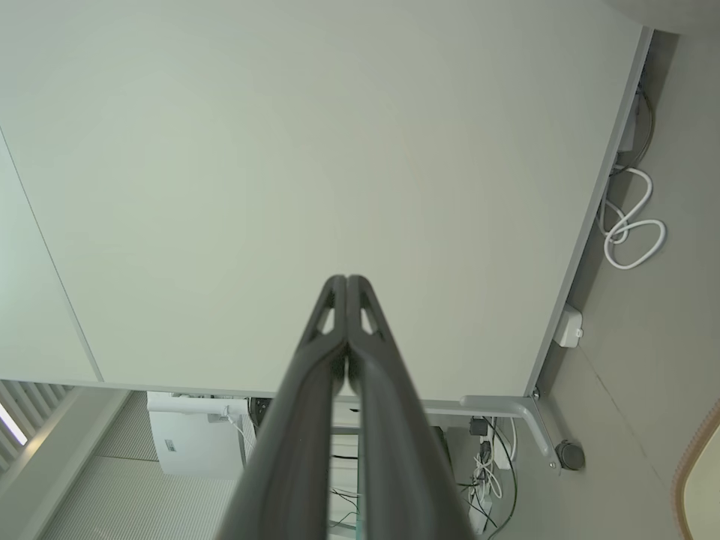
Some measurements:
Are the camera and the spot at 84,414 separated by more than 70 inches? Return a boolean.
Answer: True
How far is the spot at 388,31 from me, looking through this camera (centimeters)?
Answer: That's 56.7 centimeters.
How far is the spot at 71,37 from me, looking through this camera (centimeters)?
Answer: About 56.5 centimeters from the camera.
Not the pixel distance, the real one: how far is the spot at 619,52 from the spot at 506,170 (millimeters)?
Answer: Approximately 247 millimeters.
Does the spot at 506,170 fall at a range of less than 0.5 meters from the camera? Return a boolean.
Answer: False
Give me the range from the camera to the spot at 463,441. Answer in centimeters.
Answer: 190.6 centimeters.
